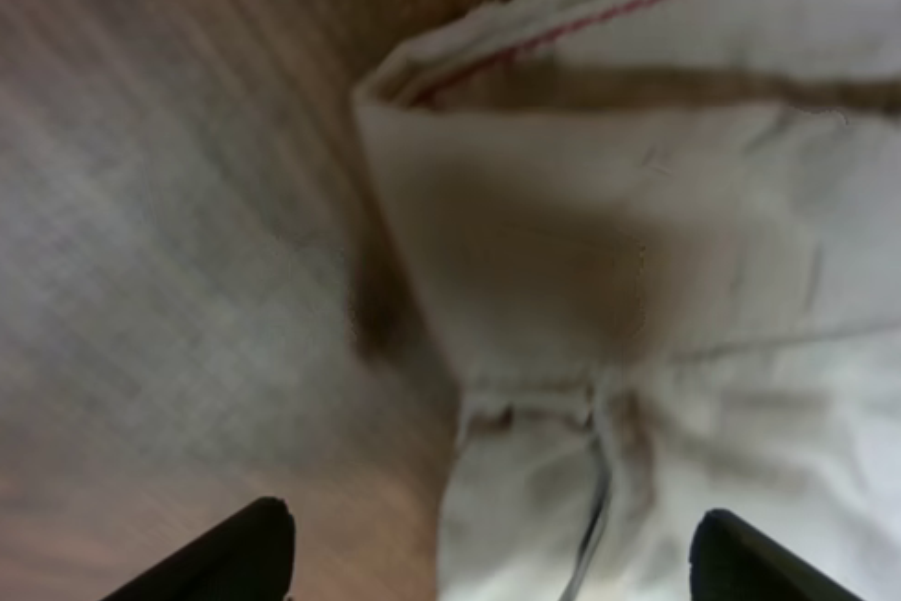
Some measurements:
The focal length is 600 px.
- Do you know how far the fingertips are from the beige cloth near [741, 289]?
- 0.072 meters
